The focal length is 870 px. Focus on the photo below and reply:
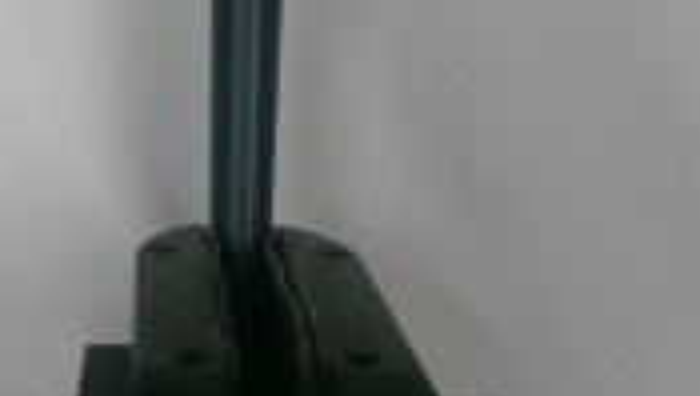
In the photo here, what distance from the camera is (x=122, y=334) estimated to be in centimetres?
12.1

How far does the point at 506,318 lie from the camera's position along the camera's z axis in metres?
0.132

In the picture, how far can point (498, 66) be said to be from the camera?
0.132 m

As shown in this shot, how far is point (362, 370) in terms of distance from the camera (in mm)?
76

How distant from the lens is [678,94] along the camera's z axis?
0.137 meters

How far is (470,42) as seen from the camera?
0.131 meters

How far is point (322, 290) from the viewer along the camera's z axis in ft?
0.295

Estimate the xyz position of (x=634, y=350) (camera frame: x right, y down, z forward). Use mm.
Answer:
(40, 23, 136)

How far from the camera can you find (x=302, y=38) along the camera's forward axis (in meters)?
0.126

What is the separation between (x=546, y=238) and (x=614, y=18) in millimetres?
32

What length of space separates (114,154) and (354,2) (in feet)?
0.130

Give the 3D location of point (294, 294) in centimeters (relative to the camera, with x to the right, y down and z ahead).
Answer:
(-0.6, 1.0, 8.9)

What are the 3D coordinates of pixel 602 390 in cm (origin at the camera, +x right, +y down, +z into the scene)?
(3.6, 2.9, 13.5)

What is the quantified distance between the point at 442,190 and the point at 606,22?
0.033 m

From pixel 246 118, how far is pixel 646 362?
0.078m

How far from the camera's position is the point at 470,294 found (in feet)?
0.430
